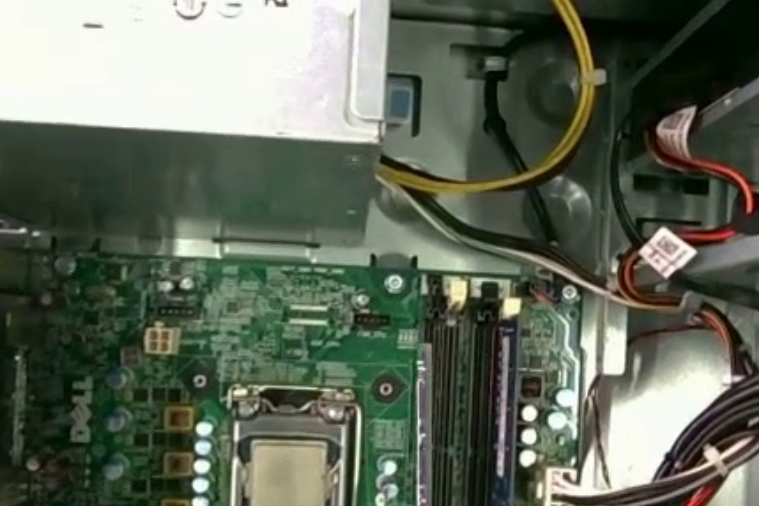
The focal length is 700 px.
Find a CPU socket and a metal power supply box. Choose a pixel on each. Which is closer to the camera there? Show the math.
CPU socket: pixel (296, 436), depth ≈ 28.1 cm
Metal power supply box: pixel (115, 75), depth ≈ 14.2 cm
Comparison: 14.2 < 28.1
Answer: metal power supply box
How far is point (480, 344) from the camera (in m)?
0.283
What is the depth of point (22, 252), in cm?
27.6
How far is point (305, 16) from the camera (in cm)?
14.4
